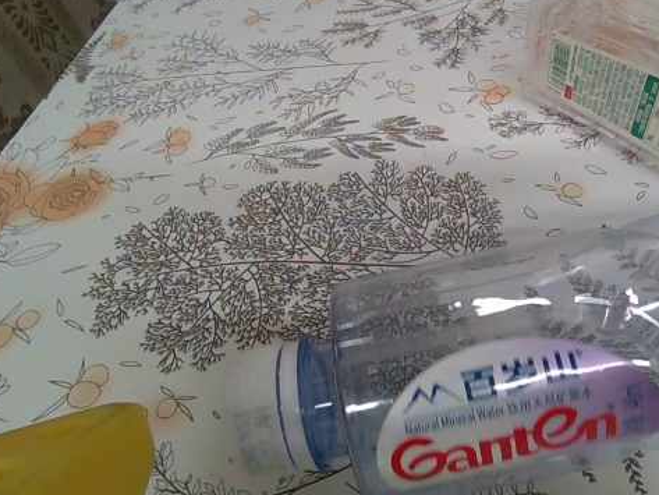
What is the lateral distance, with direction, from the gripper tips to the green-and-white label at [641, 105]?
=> Right by 3.1 in
